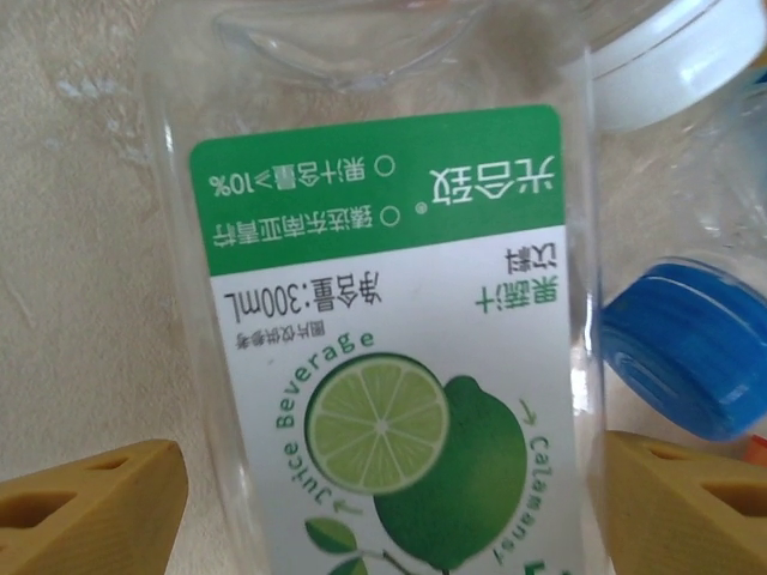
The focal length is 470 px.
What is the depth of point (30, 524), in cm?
7.2
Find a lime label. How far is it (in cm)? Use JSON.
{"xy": [384, 300], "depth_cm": 6.7}
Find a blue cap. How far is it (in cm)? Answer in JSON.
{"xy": [689, 347], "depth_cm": 8.1}
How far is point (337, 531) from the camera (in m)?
0.073
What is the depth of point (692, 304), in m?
0.083
